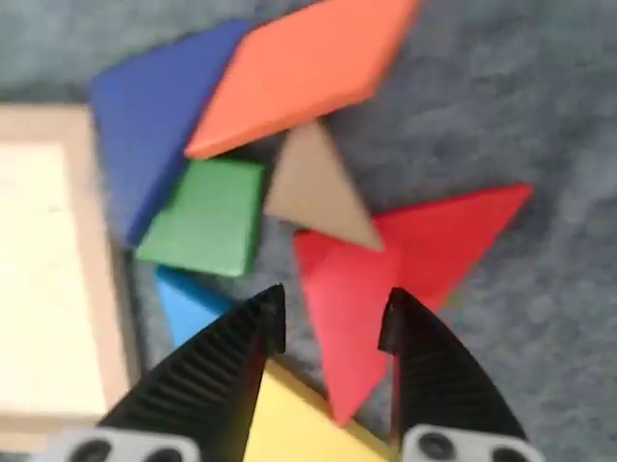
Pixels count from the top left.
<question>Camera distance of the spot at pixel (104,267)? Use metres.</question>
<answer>approximately 0.134 metres</answer>
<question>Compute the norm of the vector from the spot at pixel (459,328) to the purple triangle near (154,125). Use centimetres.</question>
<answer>approximately 11.0 centimetres</answer>
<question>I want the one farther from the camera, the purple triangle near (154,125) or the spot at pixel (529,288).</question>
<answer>the spot at pixel (529,288)</answer>
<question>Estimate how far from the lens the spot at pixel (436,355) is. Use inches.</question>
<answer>approximately 3.9 inches</answer>
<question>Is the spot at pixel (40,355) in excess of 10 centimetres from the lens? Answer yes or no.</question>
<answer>yes</answer>
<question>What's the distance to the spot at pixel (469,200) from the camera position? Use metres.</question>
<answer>approximately 0.121 metres</answer>
